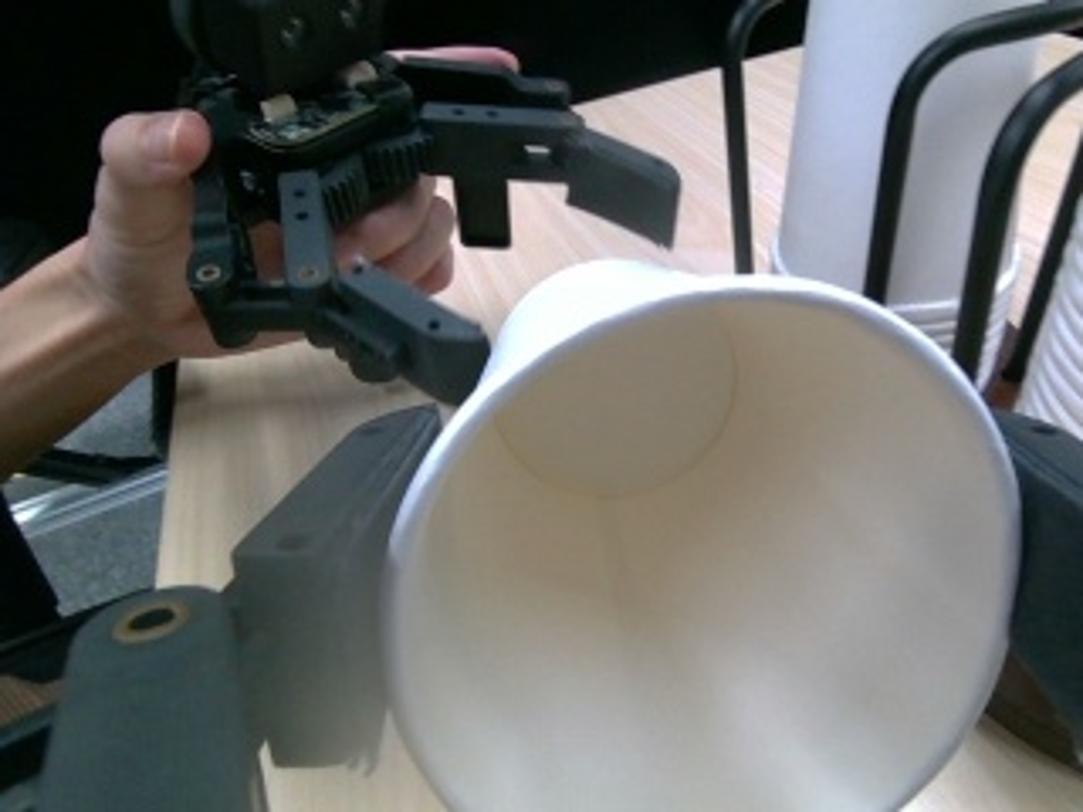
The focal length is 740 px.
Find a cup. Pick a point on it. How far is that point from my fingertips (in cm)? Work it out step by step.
Where the fingertips would meet: pixel (693, 447), depth ≈ 11.2 cm
Cup: pixel (698, 559), depth ≈ 12.7 cm
Forward = object depth - fingertip depth = 12.7 - 11.2 = 1.5 cm
Right of the fingertips ≈ 0.2 cm
Down from the fingertips ≈ 2.0 cm
Straight-line distance = sqrt(forward^2 + right^2 + down^2) = sqrt(1.5^2 + 0.2^2 + 2.0^2) = 2.5 cm
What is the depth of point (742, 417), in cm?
14.5
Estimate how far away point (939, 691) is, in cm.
8.4
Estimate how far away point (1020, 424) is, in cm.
8.9
